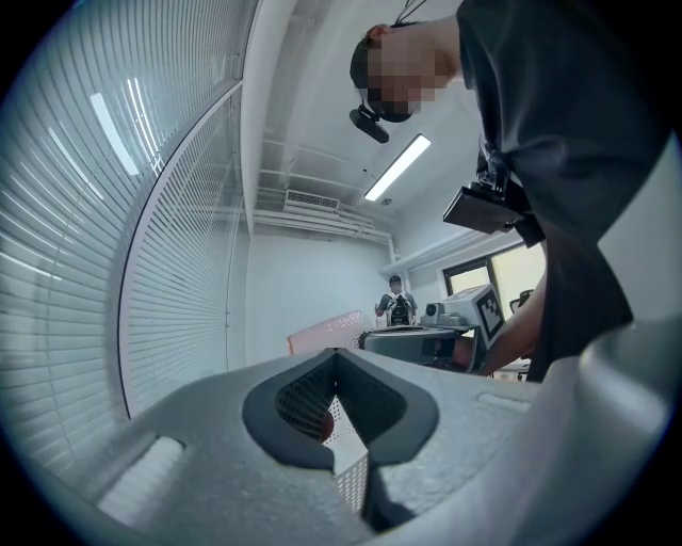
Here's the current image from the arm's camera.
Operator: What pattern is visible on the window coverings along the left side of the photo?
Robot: The window coverings show a pattern of narrow, parallel horizontal slats.
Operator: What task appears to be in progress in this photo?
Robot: Operating or demonstrating hand-held gripper equipment
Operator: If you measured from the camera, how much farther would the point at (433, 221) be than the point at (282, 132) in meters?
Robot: Subtracting the depth of the point at (282, 132) from that of the point at (433, 221) gives 1.04 meters.
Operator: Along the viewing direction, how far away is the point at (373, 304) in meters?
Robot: Along the camera's viewing axis, the point at (373, 304) is 3.28 meters out.
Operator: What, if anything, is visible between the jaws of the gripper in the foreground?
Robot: A white surface perforated with small holes is visible through the gap between the jaws, but it is not clear that the gripper is holding it.
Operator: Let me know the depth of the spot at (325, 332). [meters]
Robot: In this image, the depth of the spot at (325, 332) is roughly 0.18 meters.
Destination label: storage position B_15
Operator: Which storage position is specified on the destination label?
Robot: The destination label specifies storage position B_15.
